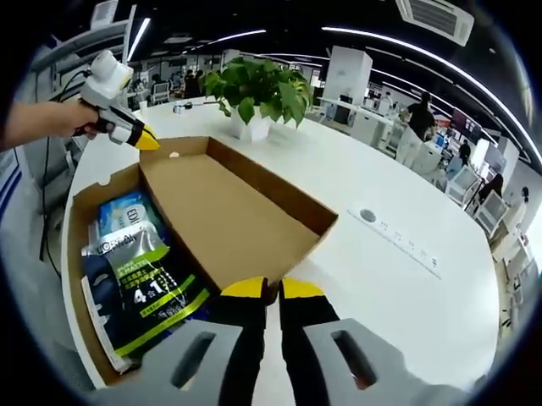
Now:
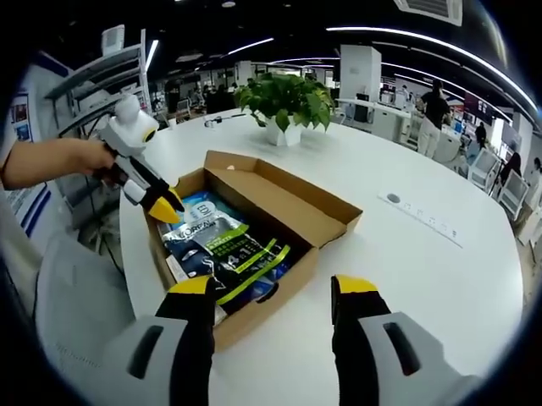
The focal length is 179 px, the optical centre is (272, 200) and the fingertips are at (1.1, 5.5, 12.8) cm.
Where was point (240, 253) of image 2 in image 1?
[149, 288]
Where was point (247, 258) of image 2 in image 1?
[156, 298]
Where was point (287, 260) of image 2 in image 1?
[205, 309]
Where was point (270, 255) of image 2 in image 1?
[183, 299]
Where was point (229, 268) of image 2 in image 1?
[133, 308]
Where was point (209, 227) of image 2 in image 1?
[128, 242]
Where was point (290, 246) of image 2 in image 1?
[210, 292]
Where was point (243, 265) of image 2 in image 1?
[150, 307]
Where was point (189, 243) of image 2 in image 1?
[103, 262]
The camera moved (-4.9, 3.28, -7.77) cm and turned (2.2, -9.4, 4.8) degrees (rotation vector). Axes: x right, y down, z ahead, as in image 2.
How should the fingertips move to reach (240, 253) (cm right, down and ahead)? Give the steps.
Match in image 1: (149, 288)
Lens distortion: too large to triangulate
Depth by eye ≈ 22.0 cm
Right of the camera ≈ -4.1 cm
Down from the camera ≈ 6.8 cm
Offset = (right, down, depth) - fingertips = (-4.1, 6.8, 22.0) - (1.1, 5.5, 12.8) = (-5.2, 1.3, 9.2) cm
Would closing now pinch that exact spot? no
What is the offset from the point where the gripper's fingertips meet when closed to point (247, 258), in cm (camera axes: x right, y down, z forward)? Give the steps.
Match in image 1: (156, 298)
Lens distortion: too large to triangulate
Depth by eye ≈ 21.3 cm
Right of the camera ≈ -3.0 cm
Down from the camera ≈ 7.3 cm
Offset = (right, down, depth) - fingertips = (-3.0, 7.3, 21.3) - (1.1, 5.5, 12.8) = (-4.1, 1.8, 8.5) cm
Would closing now pinch that exact spot? no
